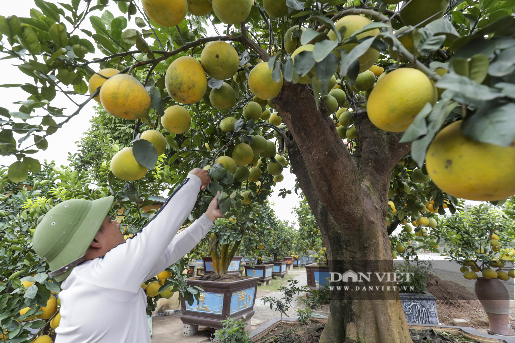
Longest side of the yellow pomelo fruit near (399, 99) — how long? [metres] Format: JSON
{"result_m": 0.147}
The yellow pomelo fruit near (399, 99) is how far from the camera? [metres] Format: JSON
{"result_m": 0.650}
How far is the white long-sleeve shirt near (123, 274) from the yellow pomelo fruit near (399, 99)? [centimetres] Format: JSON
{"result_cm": 98.5}
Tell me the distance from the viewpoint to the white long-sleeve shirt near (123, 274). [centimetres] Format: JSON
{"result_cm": 107.7}
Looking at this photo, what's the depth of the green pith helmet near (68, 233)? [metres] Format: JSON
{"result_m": 1.160}
